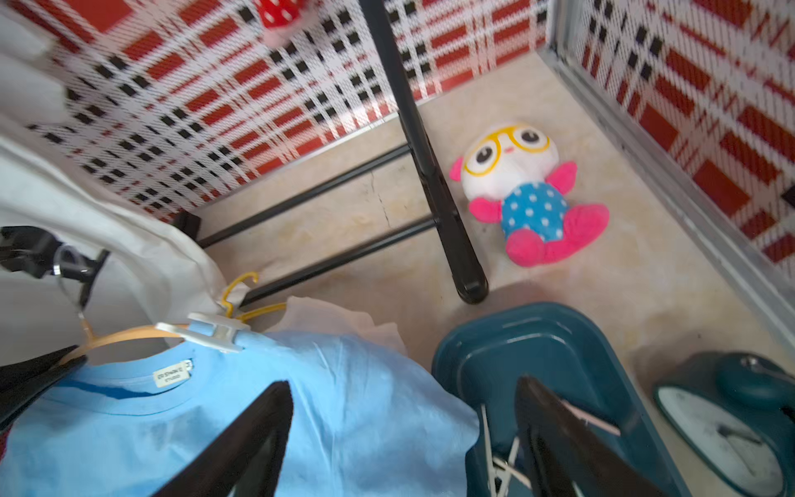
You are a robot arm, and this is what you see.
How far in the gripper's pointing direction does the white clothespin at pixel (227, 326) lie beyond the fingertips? roughly 11.5 cm
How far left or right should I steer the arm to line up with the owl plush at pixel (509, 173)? right 13.2 cm
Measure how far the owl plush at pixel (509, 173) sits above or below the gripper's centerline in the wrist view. up 0.8 cm
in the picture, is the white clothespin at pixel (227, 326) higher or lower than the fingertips higher
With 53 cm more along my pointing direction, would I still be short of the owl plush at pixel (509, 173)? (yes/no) no
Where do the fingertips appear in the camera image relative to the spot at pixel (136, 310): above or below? below
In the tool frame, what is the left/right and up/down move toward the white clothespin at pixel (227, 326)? left 14.5 cm, down 7.3 cm
